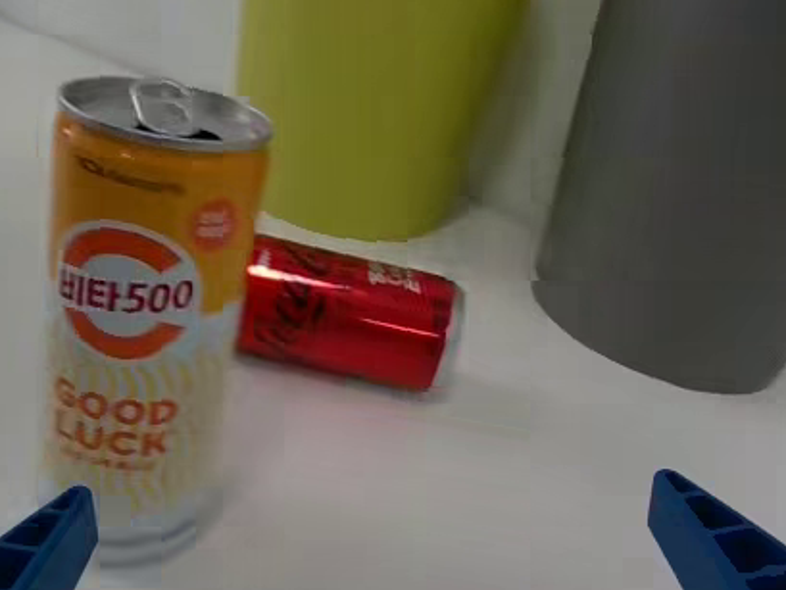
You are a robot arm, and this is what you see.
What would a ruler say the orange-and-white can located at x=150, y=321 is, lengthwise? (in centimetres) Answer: 13.8 cm
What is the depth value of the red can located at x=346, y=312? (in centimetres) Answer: 31.4 cm
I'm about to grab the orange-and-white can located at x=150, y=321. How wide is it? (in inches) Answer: 1.9 in
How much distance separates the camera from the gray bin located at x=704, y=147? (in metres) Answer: 0.359 m
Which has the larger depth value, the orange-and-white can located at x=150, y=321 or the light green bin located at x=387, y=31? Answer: the light green bin
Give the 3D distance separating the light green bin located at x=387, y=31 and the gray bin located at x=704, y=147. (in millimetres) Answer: 182 mm
